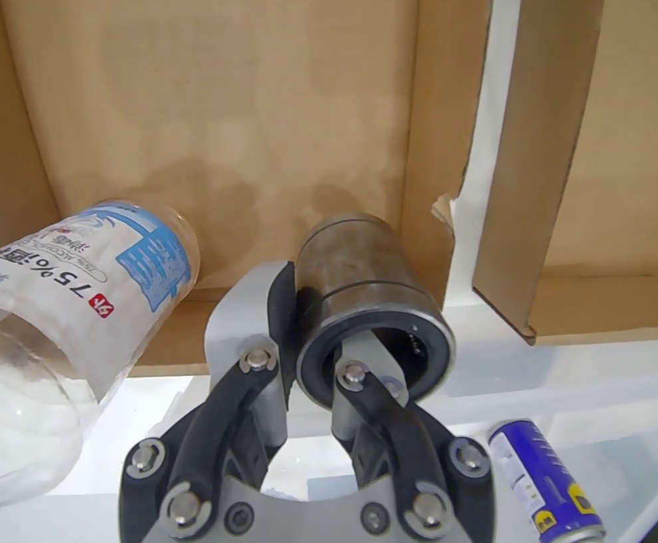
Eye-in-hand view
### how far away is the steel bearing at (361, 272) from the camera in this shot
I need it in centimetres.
Roughly 11.9 centimetres from the viewpoint.

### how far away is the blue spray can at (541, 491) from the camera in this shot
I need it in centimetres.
Roughly 21.5 centimetres from the viewpoint.

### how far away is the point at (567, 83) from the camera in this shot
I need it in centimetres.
Roughly 12.3 centimetres from the viewpoint.

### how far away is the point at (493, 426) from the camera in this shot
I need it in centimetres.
Roughly 27.5 centimetres from the viewpoint.

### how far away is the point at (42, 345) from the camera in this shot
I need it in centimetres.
Roughly 7.9 centimetres from the viewpoint.

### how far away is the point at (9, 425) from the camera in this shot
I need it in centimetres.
Roughly 6.8 centimetres from the viewpoint.

